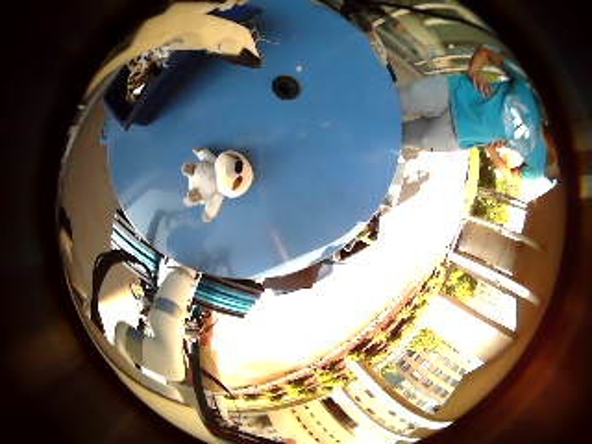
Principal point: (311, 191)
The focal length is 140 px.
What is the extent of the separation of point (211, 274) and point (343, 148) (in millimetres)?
532

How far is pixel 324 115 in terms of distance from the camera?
13.64 inches

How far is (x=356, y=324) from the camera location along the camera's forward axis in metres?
2.543

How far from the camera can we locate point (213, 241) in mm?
301

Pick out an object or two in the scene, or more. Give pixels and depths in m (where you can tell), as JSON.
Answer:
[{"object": "teal shirt", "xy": [498, 111]}, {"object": "round blue table", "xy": [324, 184], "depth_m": 0.399}]

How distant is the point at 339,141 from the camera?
38.6cm

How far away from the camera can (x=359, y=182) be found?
45.7cm

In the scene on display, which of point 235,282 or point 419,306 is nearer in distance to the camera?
point 235,282

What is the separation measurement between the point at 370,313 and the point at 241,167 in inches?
160.00

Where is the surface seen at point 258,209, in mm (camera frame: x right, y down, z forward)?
(-127, 13, 335)

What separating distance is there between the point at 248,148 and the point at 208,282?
428 millimetres

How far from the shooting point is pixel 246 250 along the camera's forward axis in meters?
0.346

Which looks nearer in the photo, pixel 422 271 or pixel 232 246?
pixel 232 246

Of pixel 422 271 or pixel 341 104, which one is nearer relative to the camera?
pixel 341 104

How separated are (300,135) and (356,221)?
34.6 cm

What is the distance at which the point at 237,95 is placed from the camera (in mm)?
244

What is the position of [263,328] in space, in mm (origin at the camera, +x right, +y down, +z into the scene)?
(-614, 1668, 1423)

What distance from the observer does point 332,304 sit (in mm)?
1896
